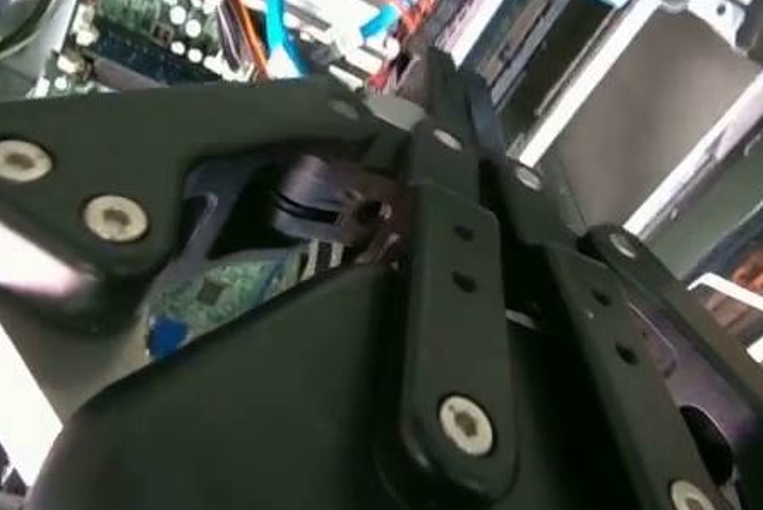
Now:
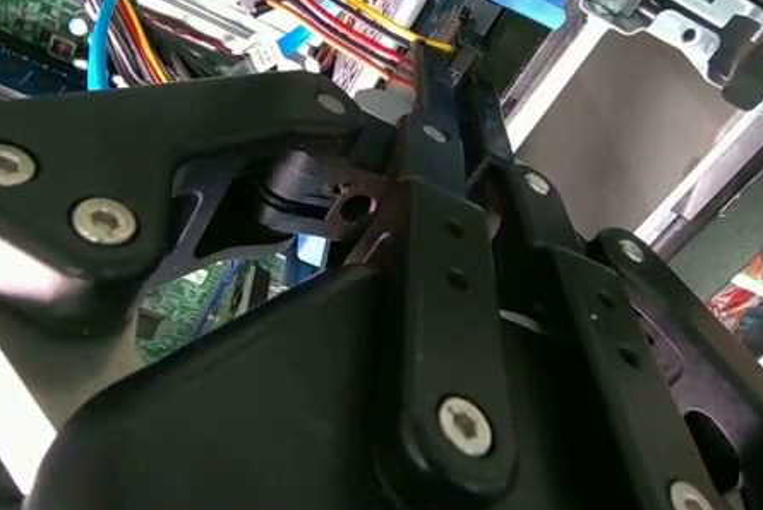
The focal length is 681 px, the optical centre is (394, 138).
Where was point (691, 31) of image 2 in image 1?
[723, 7]
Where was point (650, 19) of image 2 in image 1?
out of view
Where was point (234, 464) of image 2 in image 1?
on the gripper
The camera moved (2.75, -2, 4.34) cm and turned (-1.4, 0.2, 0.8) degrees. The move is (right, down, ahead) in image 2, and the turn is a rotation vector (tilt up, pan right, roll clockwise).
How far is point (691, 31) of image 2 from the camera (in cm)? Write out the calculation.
Same point in image 1: (723, 7)
Lens distortion: small
Corrected for the turn = (723, 7) rotated by (1.4, -0.2, -0.8) degrees = (720, -15)
Disparity in y = -15 - 31 = -46 px
Pixels from centre = -15 - 138 = -153 px
Depth = (focal length * move down - pixels from centre * move ahead) / disparity = (681 * (-2) - (-153) * 4.34) / (-46) = (-1362 - (-664.02)) / (-46) = -697.98 / (-46) = 15.2 cm
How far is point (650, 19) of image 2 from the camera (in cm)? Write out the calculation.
Same point in image 1: out of view, so can't triangulate
Depth by eye ~ 15.1 cm
